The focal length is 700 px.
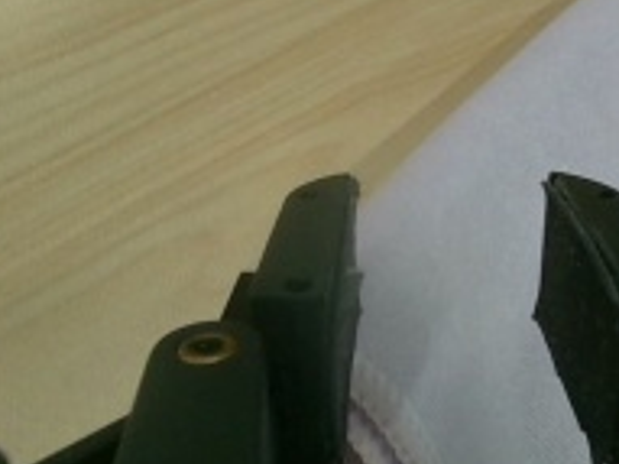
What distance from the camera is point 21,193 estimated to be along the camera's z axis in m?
0.15

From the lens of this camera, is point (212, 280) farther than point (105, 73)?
No

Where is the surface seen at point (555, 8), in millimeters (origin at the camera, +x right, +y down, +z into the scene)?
(81, -73, 219)

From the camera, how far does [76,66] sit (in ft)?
0.56

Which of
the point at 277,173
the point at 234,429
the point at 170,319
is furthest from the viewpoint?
the point at 277,173

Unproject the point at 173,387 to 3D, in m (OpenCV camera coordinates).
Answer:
(-0.012, 0.014, 0.066)

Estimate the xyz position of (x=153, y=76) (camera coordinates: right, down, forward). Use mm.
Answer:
(-37, -38, 172)

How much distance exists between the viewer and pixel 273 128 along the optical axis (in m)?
0.17

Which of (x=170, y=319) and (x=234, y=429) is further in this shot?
(x=170, y=319)

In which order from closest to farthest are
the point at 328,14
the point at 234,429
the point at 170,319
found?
the point at 234,429
the point at 170,319
the point at 328,14

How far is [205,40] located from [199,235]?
0.188 ft

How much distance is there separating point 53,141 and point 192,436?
0.11 metres

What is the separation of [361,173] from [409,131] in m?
0.02

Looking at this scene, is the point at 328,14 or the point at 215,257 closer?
the point at 215,257

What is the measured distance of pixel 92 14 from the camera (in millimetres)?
178

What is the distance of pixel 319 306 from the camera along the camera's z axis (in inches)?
2.93

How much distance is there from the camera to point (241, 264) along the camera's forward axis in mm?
152

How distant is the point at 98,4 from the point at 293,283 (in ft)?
0.43

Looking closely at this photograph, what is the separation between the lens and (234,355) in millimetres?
70

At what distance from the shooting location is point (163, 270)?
14.8 cm

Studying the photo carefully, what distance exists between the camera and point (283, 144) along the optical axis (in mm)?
170

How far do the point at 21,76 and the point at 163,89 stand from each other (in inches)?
1.23

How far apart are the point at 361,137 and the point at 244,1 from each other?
5.2 centimetres
